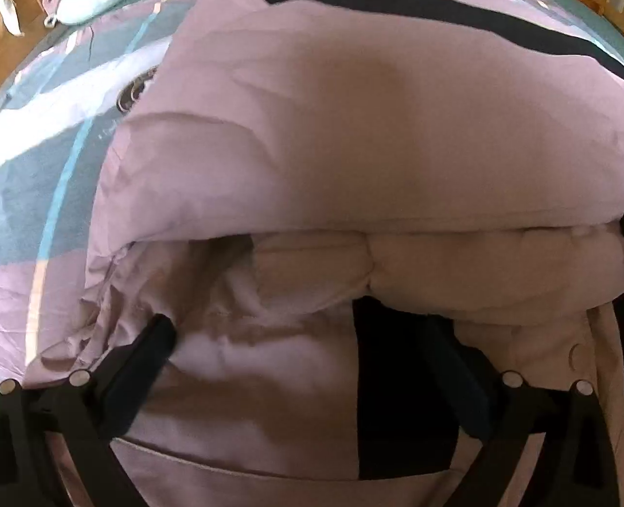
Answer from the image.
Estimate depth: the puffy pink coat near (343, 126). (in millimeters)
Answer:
around 87 millimeters
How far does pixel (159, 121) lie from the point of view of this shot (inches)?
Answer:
around 3.8 inches
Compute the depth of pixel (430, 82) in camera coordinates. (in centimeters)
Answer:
around 8.7 centimeters
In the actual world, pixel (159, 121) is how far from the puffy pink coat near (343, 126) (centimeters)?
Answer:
around 7.1 centimeters
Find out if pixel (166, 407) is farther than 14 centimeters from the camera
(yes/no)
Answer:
no
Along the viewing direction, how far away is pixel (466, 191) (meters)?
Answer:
around 0.085 meters
